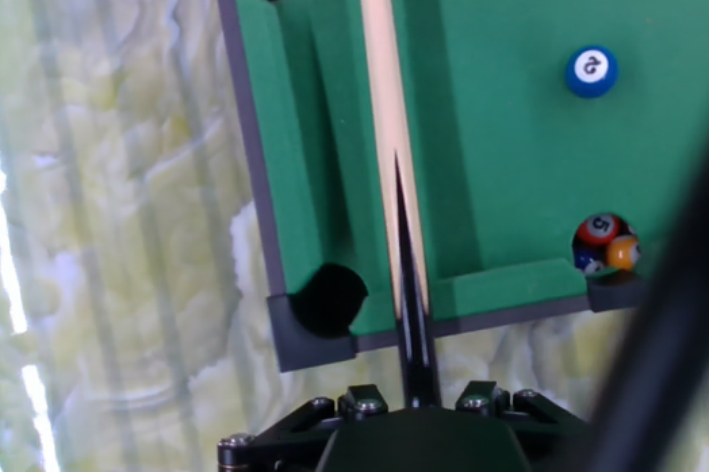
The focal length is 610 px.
Is the black corner pocket near 329,300 more than 5 cm in width? Write 1 for yes and 0 for no. -> 0
